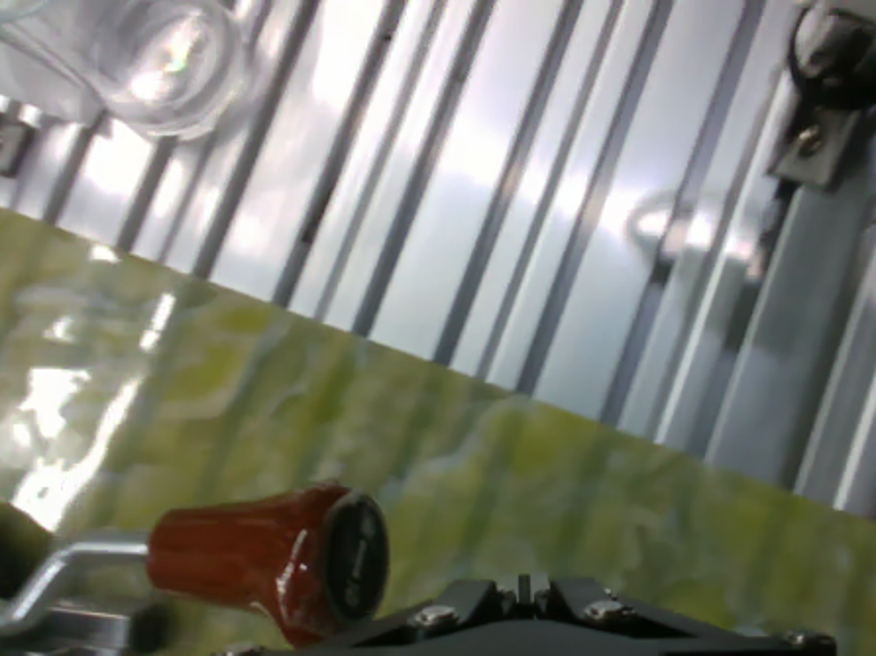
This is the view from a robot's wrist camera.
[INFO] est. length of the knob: 70 mm.
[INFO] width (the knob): 39 mm.
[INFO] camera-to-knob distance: 248 mm.
